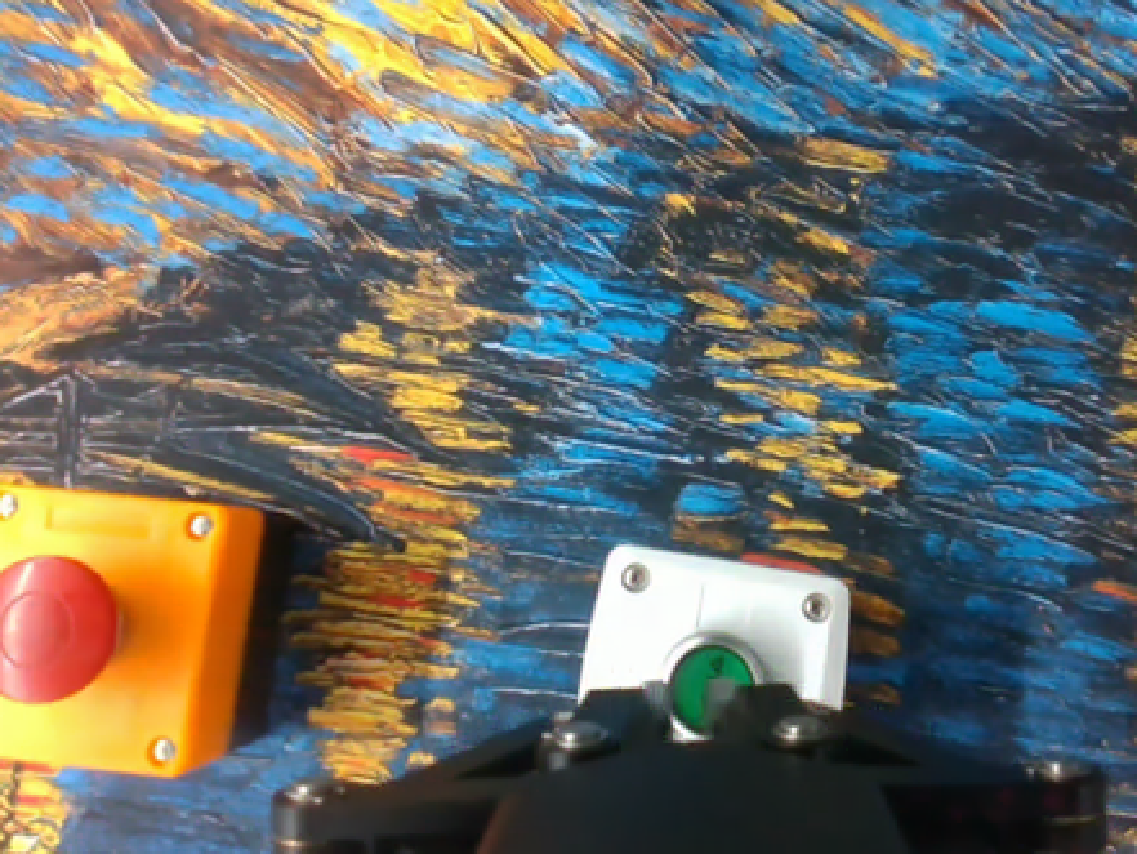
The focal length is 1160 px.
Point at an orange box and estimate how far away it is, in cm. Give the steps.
Position in the image: (140, 723)
Edge pixels: (85, 766), (116, 497)
Span in the image = √((116 − 85)² + (766 − 497)²) = 271 px
True span ≈ 7.3 cm
Depth = focal length × true span ÷ span in the image = 1160 × 7.3 ÷ 271 = 31.2 cm
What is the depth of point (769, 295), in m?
0.416
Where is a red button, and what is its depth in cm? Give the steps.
Position in the image: (47, 612)
Edge pixels: (43, 558), (43, 700)
Span in the image = 700 − 558 = 142 px
True span ≈ 3.6 cm
Depth = focal length × true span ÷ span in the image = 1160 × 3.6 ÷ 142 = 29.4 cm
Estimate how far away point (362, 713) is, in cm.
38.9
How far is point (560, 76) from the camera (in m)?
0.423
